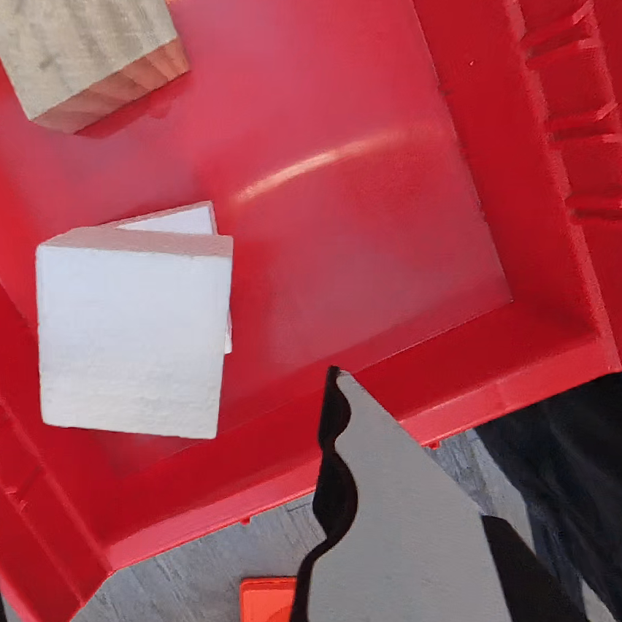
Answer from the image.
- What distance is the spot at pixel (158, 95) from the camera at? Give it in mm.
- 232 mm.
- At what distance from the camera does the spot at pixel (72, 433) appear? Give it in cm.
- 23.3 cm.
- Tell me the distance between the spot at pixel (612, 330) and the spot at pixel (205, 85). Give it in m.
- 0.161 m.
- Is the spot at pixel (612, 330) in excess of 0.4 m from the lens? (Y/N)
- N.
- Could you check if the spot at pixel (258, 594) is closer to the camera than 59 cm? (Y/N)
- N.
